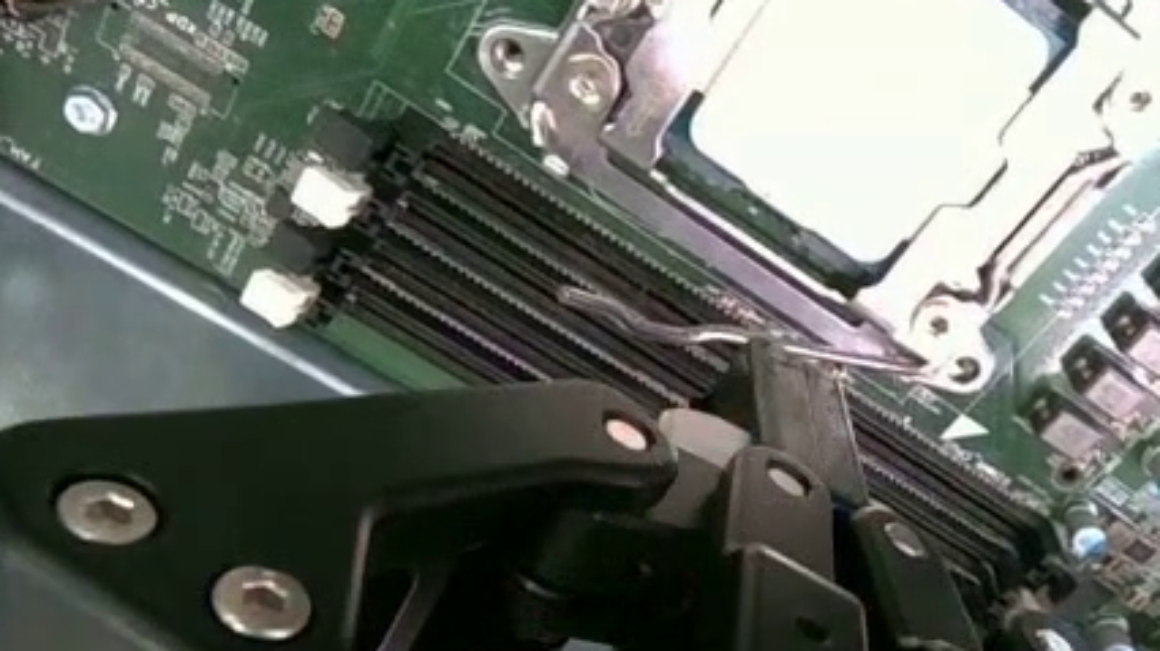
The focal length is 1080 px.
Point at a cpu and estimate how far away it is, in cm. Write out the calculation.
Position in the image: (878, 61)
Edges: (763, 11), (992, 168)
Apparent size = √((992 - 763)² + (168 - 11)²) = 278 px
Actual size ≈ 4.3 cm
Depth = focal length · actual size / apparent size = 1080 · 4.3 / 278 = 16.7 cm
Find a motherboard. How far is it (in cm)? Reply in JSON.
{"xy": [186, 77], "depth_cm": 17.2}
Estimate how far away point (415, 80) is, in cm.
17.1
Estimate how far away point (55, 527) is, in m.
0.071
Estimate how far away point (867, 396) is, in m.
0.200
